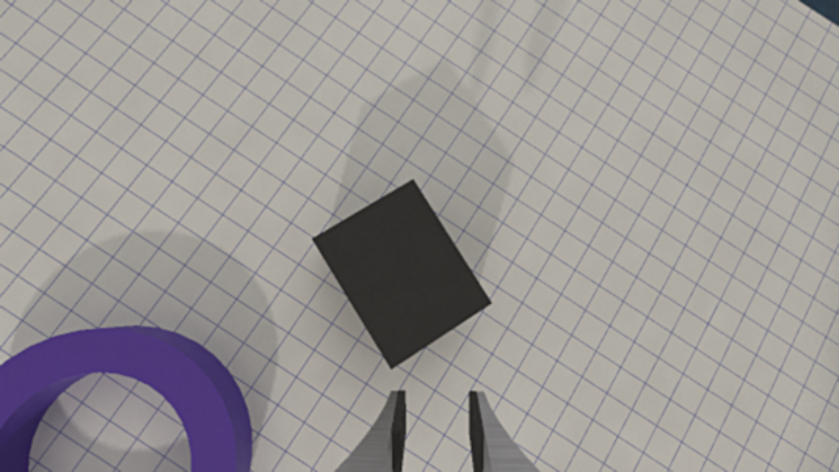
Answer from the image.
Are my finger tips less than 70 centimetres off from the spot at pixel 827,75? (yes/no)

yes

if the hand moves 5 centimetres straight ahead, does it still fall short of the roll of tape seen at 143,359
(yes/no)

no

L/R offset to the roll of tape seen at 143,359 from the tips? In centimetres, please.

11.8 centimetres to the left

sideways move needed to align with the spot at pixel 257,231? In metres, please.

0.086 metres to the left

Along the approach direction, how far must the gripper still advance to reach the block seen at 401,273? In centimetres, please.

4.9 centimetres

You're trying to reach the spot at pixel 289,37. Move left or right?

left

